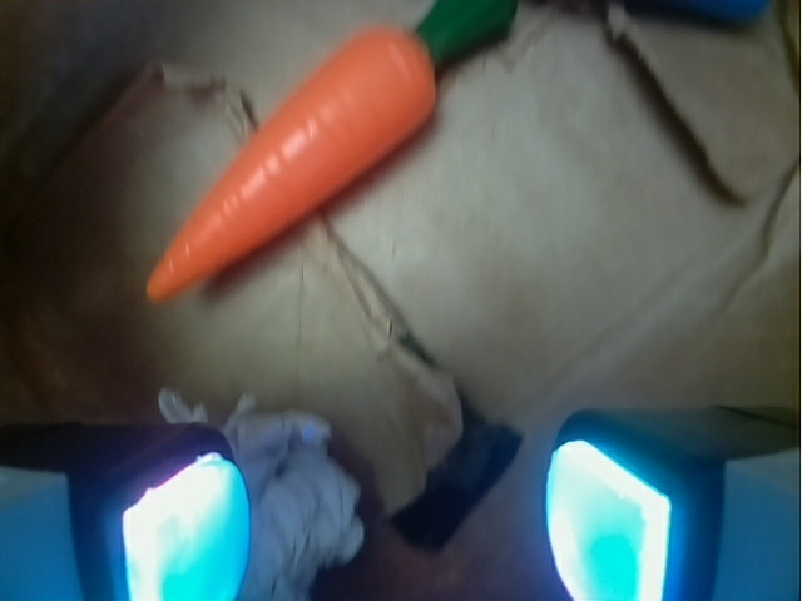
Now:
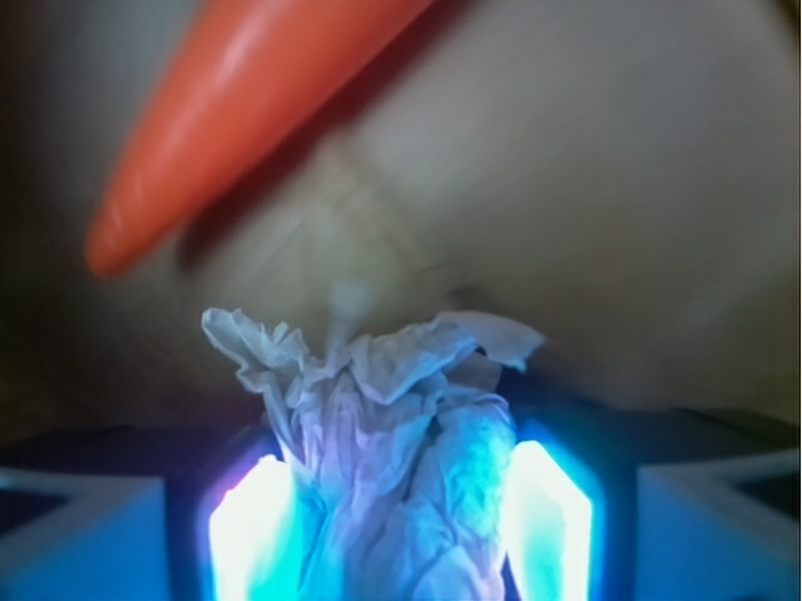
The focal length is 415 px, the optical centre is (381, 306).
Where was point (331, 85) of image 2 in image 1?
[319, 199]
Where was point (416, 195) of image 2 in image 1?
[376, 268]
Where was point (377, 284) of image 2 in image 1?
[344, 327]
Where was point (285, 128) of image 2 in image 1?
[288, 222]
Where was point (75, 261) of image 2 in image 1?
[135, 291]
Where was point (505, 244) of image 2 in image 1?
[437, 307]
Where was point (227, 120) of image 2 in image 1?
[253, 217]
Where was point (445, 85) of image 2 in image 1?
[400, 198]
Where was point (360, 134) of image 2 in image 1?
[340, 225]
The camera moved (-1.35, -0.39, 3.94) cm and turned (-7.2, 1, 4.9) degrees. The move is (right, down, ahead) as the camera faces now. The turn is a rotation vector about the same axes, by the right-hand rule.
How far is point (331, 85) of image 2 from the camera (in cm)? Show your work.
Same point in image 1: (319, 199)
Lens distortion: small
Without the rotation = (319, 199) rotated by (7.2, -1, -4.9) degrees = (297, 147)
Parallax in y = 147 − 85 = 62 px
Pixels from centre = 147 − 306 = -159 px
Depth = (focal length × move down − pixels from centre × move ahead) / parallax = (415 × (-0.39) − (-159) × 3.94) / 62 = (-161.85 − (-626.46)) / 62 = 464.61 / 62 = 7.5 cm
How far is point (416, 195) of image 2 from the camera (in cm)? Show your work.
Same point in image 1: (376, 268)
Lens distortion: small
Without the rotation = (376, 268) rotated by (7.2, -1, -4.9) degrees = (363, 215)
Parallax in x = 363 − 416 = -53 px
Pixels from centre = 363 − 381 = -18 px
Depth = (focal length × move right − pixels from centre × move ahead) / parallax = (415 × (-1.35) − (-18) × 3.94) / (-53) = (-560.25 − (-70.92)) / (-53) = -489.33 / (-53) = 9.2 cm
